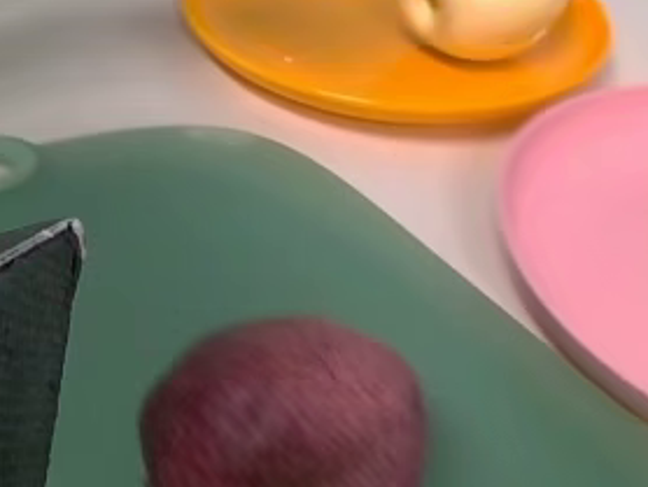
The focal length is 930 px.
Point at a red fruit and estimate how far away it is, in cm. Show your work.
Position in the image: (280, 446)
Endpoints: (147, 472), (427, 432)
Size in the image = √((427 - 147)² + (472 - 432)²) = 283 px
Real size ≈ 5.9 cm
Distance = focal length × real size / size in the image = 930 × 5.9 / 283 = 19.4 cm
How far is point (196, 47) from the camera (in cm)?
41.6
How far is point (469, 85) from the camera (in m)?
0.395
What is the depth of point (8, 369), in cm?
7.9
